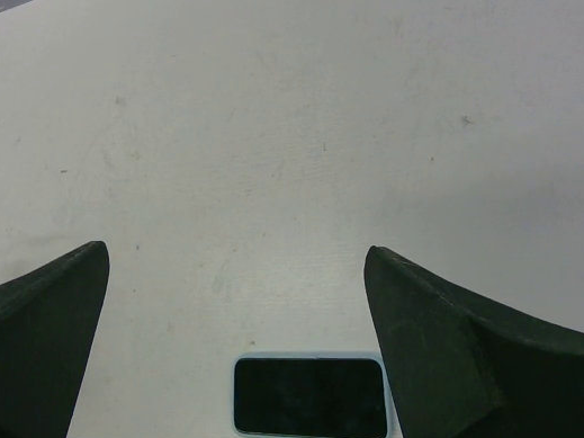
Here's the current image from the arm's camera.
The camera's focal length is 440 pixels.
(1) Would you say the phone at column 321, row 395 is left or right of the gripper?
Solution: Right.
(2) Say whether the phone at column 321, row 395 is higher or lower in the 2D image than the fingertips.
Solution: Lower.
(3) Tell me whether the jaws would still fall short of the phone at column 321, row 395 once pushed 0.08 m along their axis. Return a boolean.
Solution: False
